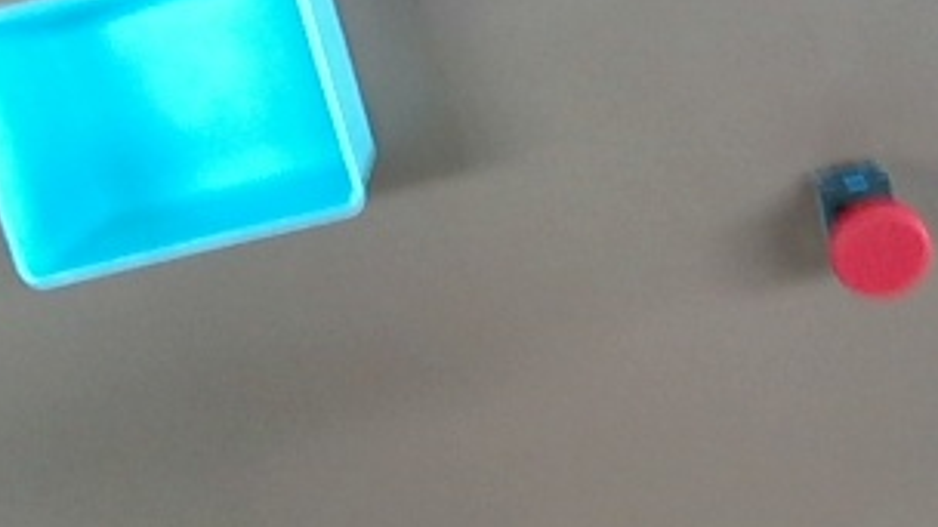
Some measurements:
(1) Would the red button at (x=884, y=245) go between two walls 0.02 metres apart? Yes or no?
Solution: No.
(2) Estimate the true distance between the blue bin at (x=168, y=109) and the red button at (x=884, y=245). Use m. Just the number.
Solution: 0.313
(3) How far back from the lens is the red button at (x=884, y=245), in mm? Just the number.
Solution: 460
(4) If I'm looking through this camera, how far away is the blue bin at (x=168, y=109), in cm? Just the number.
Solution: 53.4
